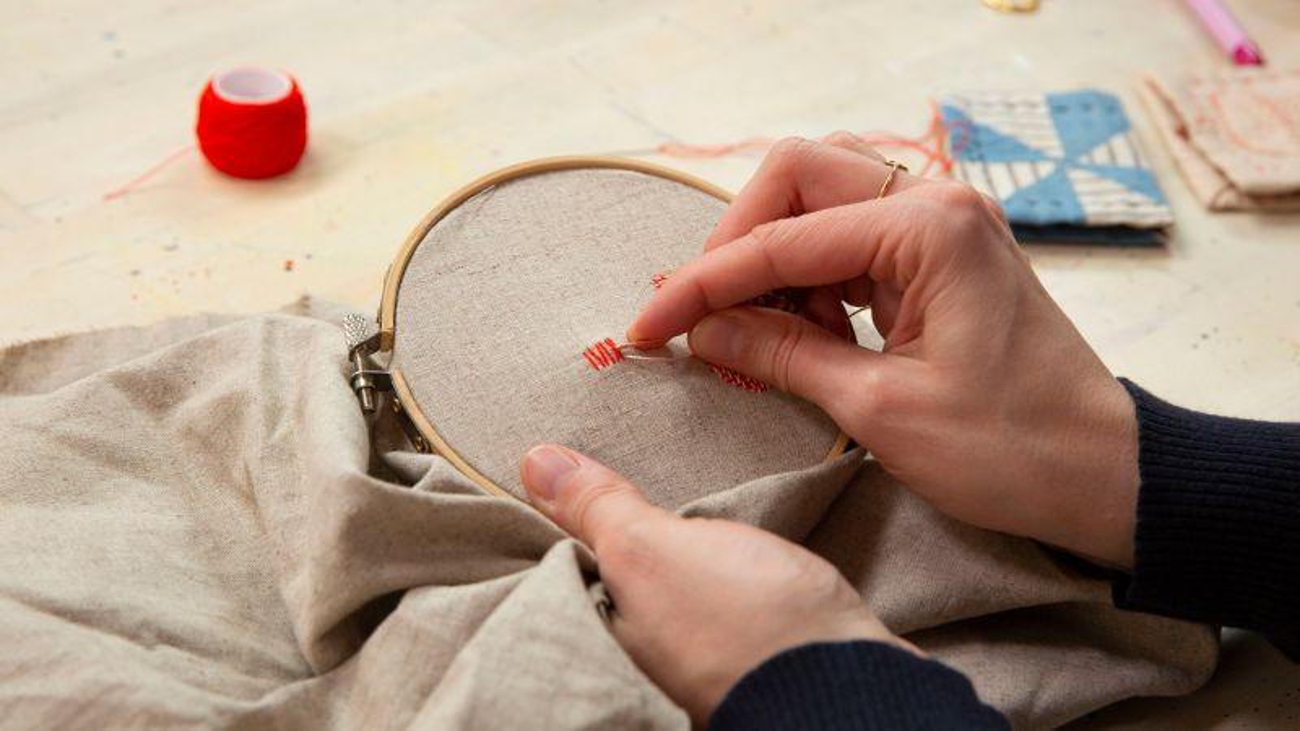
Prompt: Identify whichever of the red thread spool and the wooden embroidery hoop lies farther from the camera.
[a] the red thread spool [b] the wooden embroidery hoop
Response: a

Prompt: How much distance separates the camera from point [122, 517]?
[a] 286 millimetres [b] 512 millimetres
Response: b

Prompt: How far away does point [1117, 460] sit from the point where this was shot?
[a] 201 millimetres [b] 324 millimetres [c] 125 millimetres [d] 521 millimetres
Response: d

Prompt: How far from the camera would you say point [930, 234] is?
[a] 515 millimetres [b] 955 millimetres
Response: a

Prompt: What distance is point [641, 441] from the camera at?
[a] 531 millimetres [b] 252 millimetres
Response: a

